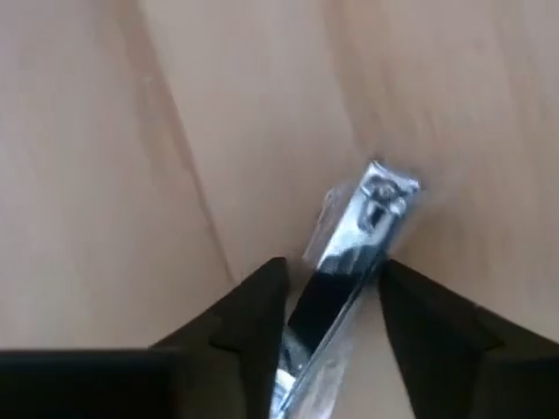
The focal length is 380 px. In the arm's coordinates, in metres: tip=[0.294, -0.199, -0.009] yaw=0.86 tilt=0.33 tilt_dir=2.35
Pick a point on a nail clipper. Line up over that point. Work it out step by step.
Nail clipper: pixel (349, 251)
Going straight down, the gripper lands at: (334, 278)
Gap right in the image ≈ 0.003 m
Gap up in the image ≈ 0.009 m
Image right, in the arm's axes = (cos(yaw), sin(yaw)) = (cos(0.86), sin(0.86)) = (0.652, 0.758)
Image up, in the arm's axes = (-sin(yaw), cos(yaw)) = (-0.758, 0.652)
Move = gap right × image right + gap up × image up = 0.003 × (0.652, 0.758) + 0.009 × (-0.758, 0.652) = (-0.005, 0.008) m
New position = tip + move = (0.294, -0.199) + (-0.005, 0.008) = (0.289, -0.191) m
Length of the move = √((-0.005)² + 0.008²) = 0.009 m
Already lined up (within 0.02 m)? 0.009 < 0.02, so yes
